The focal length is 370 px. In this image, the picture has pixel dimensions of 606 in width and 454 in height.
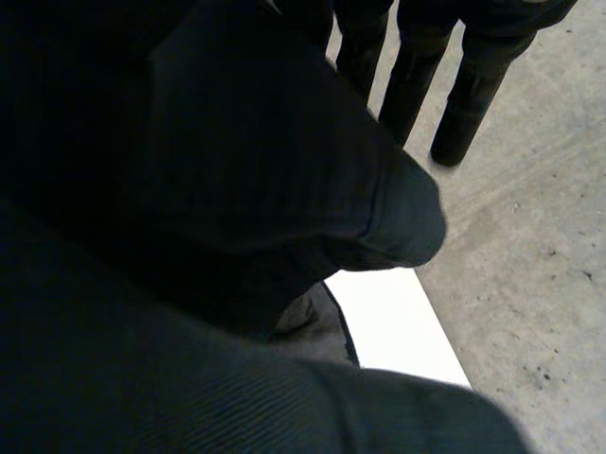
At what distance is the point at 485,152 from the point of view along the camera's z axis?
500 millimetres

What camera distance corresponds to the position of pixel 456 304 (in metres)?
0.475

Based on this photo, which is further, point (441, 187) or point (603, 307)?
point (441, 187)

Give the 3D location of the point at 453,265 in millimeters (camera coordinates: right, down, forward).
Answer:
(202, 55, 490)

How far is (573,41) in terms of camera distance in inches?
18.37

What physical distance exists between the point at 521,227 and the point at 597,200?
7.9 centimetres

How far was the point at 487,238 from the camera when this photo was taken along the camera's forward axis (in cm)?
47.1

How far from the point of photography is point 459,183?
0.512m

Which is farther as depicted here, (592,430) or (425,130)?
(425,130)

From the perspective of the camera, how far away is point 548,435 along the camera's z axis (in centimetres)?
38.5

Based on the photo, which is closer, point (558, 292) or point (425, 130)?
point (558, 292)

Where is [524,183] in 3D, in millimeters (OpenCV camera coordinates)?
(279, -51, 461)

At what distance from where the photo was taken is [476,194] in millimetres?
493

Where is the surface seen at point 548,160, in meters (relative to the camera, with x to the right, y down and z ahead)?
(0.303, -0.078, 0.450)

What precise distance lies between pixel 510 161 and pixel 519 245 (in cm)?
11.1

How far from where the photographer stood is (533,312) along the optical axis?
16.54 inches

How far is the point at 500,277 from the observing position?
0.450 metres

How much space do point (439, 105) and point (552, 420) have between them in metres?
0.423

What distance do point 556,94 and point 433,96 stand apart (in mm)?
160

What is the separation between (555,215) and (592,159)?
74 mm

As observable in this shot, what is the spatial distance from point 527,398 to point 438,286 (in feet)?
0.510
